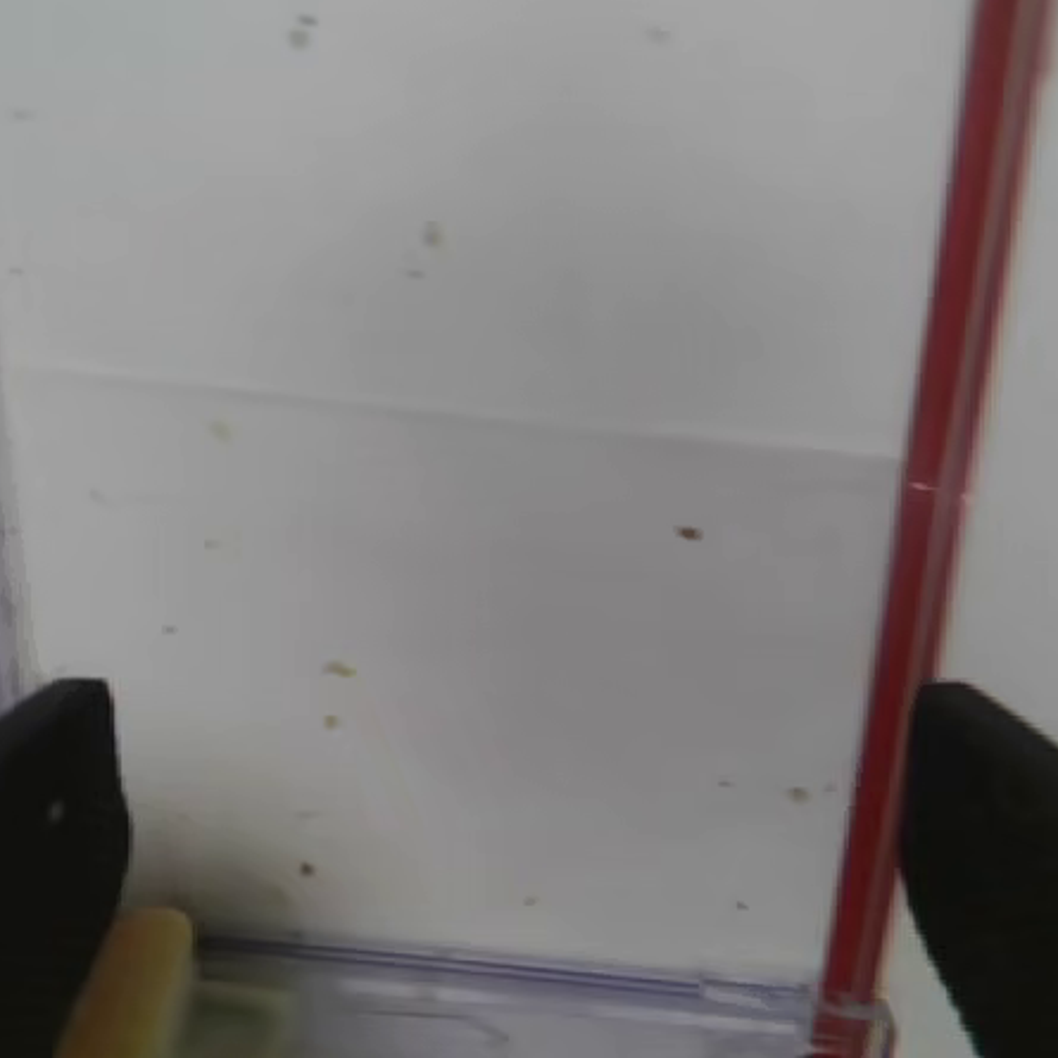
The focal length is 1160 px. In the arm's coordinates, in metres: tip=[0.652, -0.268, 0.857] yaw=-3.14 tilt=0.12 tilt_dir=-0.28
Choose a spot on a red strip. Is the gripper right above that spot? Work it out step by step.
Red strip: pixel (1009, 36)
Where the gripper would land: (569, 479)
Gap right in the picture ≈ 0.061 m
Gap up in the picture ≈ 0.072 m
Picture right, in the arm's axes = (cos(yaw), sin(yaw)) = (cos(-3.14), sin(-3.14)) = (-1.000, -0.002)
Picture up, in the arm's axes = (-sin(yaw), cos(yaw)) = (0.002, -1.000)
Move = gap right × picture right + gap up × picture up = 0.061 × (-1.000, -0.002) + 0.072 × (0.002, -1.000) = (-0.061, -0.072) m
New position = tip + move = (0.652, -0.268) + (-0.061, -0.072) = (0.591, -0.340) m
Length of the move = √((-0.061)² + (-0.072)²) = 0.094 m
Lined up (within 0.02 m)? 0.094 ≥ 0.02, so no
